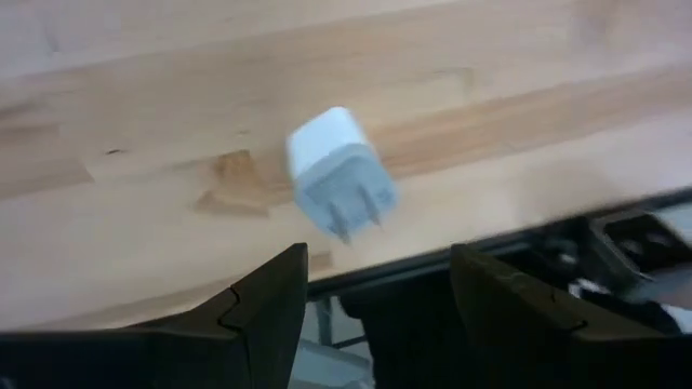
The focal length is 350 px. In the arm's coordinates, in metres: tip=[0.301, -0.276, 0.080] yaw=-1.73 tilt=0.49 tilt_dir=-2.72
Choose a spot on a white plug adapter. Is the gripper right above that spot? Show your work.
White plug adapter: at (337, 172)
Spot straight below the gripper: (357, 204)
Offset right in the picture ≈ -0.006 m
Offset up in the picture ≈ 0.013 m
Picture right, in the arm's axes = (cos(yaw), sin(yaw)) = (cos(-1.73), sin(-1.73)) = (-0.159, -0.987)
Picture up, in the arm's axes = (-sin(yaw), cos(yaw)) = (0.987, -0.159)
Move = offset right × picture right + offset up × picture up = -0.006 × (-0.159, -0.987) + 0.013 × (0.987, -0.159) = (0.014, 0.004) m
Target = tip + move = (0.301, -0.276) + (0.014, 0.004) = (0.315, -0.272) m
Distance to move = √(0.014² + 0.004²) = 0.015 m
Lined up (within 0.02 m)? 0.015 < 0.02, so yes
